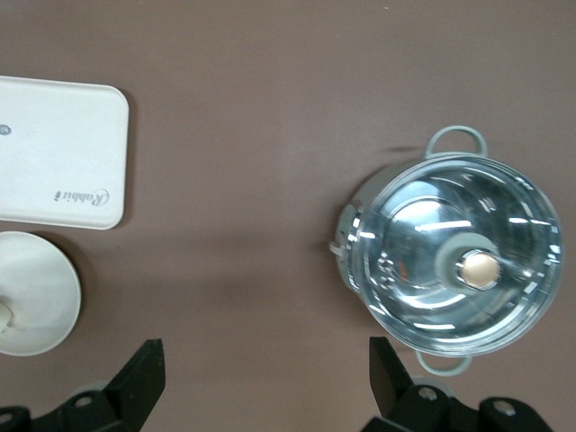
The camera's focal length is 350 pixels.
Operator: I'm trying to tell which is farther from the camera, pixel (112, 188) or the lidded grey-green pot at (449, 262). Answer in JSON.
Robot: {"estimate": "pixel (112, 188)"}
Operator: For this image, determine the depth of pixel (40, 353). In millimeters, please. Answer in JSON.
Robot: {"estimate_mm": 571}
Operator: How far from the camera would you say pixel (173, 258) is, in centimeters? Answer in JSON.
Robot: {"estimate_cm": 55.4}
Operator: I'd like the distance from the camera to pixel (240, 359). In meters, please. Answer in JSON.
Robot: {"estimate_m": 0.563}
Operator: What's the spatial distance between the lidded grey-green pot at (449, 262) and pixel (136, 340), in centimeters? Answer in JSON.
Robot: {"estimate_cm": 49.0}
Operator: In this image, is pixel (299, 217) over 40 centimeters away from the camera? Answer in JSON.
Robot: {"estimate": true}
